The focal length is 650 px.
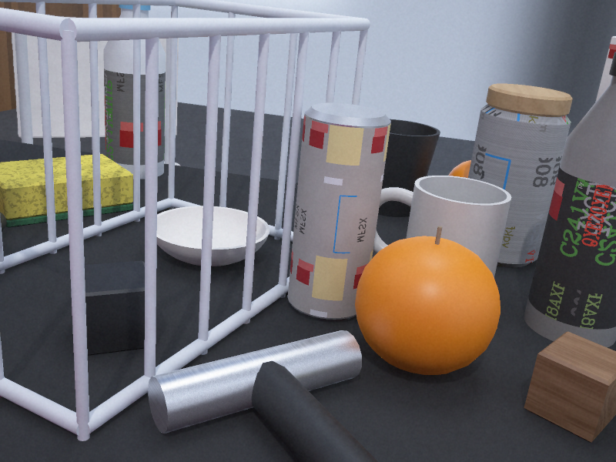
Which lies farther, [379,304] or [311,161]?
[311,161]

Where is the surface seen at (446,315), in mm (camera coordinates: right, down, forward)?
(71, 43, 334)

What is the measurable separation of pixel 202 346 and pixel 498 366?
17.6cm

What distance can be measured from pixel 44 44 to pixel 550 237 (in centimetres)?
35.4

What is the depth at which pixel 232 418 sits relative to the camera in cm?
32.1

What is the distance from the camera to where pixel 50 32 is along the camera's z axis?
0.766 ft

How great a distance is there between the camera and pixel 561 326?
42.0 centimetres

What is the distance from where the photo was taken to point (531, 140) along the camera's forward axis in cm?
49.3

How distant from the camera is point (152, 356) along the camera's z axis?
12.86 inches

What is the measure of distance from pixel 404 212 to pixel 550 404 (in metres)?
0.313

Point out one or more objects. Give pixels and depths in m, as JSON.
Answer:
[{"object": "can", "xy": [336, 207], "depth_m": 0.390}, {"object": "hammer", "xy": [269, 394], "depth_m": 0.307}, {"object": "cube", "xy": [115, 306], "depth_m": 0.354}, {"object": "jar", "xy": [521, 160], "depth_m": 0.499}]

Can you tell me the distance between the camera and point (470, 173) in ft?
1.760

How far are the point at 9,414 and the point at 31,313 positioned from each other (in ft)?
0.327

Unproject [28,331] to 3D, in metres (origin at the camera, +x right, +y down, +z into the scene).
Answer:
(-0.163, 0.059, 0.378)

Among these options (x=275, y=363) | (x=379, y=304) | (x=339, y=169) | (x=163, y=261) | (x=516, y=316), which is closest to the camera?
(x=275, y=363)

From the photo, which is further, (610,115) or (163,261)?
(163,261)

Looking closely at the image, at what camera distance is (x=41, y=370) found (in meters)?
0.343

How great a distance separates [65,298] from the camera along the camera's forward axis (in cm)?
41.9
